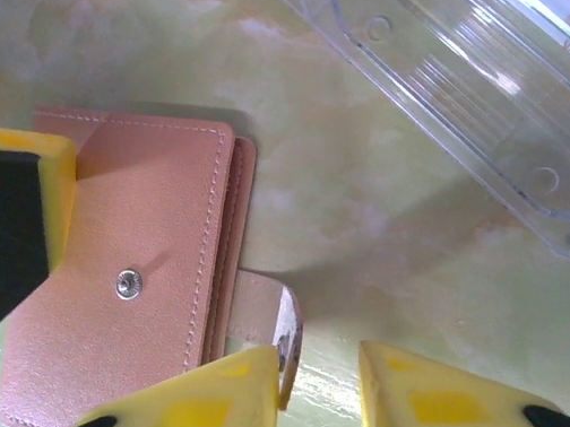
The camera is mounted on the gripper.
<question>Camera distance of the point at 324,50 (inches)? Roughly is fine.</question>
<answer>5 in</answer>
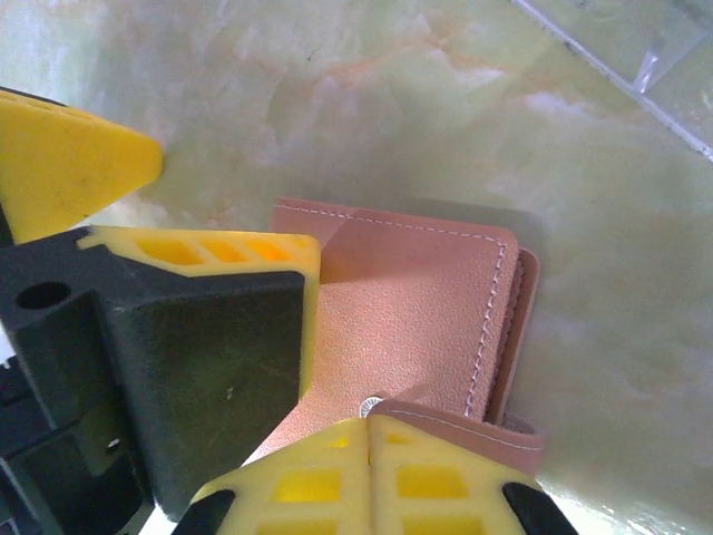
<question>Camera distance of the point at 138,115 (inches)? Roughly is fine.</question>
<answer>7 in</answer>
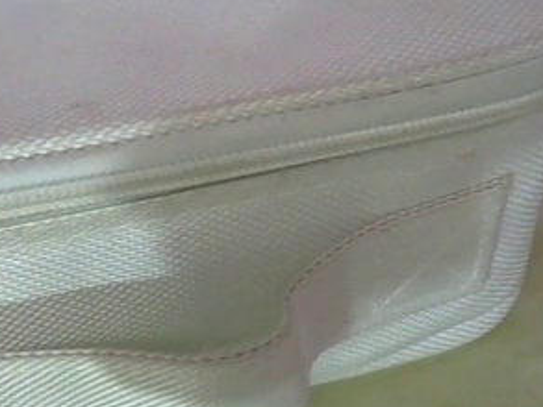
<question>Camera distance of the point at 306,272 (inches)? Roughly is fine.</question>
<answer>6 in</answer>
